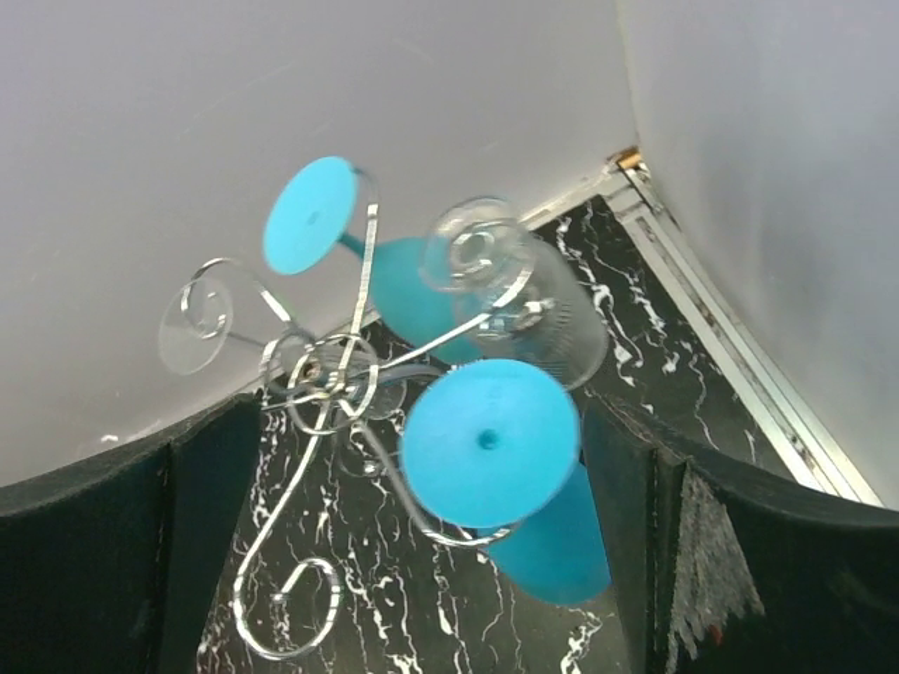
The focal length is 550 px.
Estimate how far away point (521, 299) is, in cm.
26.3
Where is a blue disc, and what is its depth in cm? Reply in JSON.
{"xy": [492, 435], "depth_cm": 23.5}
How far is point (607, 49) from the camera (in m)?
0.539
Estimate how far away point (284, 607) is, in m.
0.609
